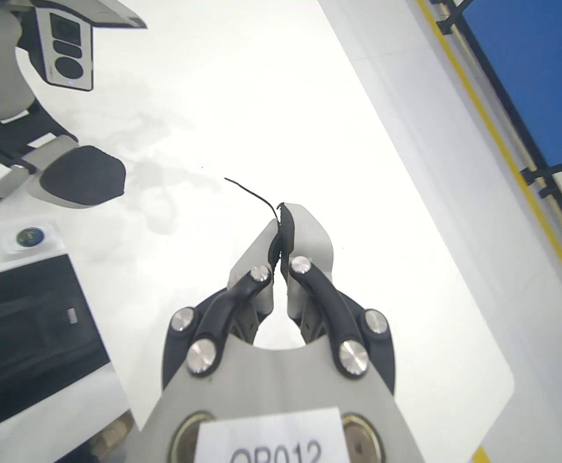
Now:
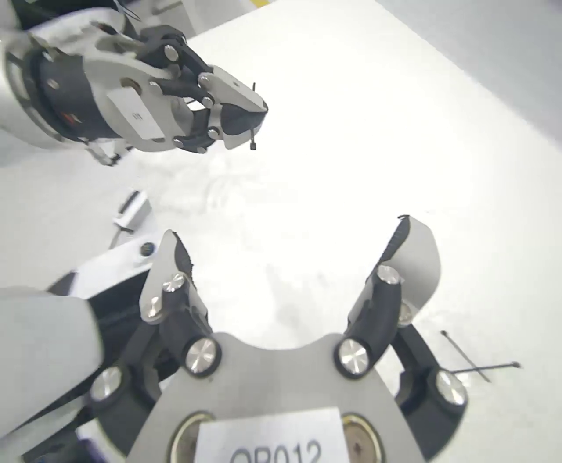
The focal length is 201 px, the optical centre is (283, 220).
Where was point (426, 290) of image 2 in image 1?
moved
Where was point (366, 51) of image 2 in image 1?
[323, 85]
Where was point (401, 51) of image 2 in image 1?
[350, 96]
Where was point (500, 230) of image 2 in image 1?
[387, 266]
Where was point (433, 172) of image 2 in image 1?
[354, 214]
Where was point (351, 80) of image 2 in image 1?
[305, 112]
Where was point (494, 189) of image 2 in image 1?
[390, 235]
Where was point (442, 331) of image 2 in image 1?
hidden
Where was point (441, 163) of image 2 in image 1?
[361, 207]
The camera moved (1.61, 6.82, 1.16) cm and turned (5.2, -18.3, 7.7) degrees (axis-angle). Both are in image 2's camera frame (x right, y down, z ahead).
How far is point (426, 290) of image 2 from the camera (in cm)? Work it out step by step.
Match in image 1: it moved, so can't triangulate
Depth by eye ≈ 7.5 cm
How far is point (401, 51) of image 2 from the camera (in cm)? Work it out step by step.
Match in image 1: (350, 96)
Lens distortion: small
Without the rotation = (350, 96) rotated by (-5.2, 18.3, -7.7) degrees = (407, 90)
Shift in y = 90 - 51 = 39 px
Pixels from centre = 90 - 220 = -130 px
Depth = (focal length * move down - pixels from centre * move ahead) / shift = (201 * 6.82 - (-130) * 1.16) / 39 = (1370.82 - (-150.8)) / 39 = 1521.62 / 39 = 39.0 cm
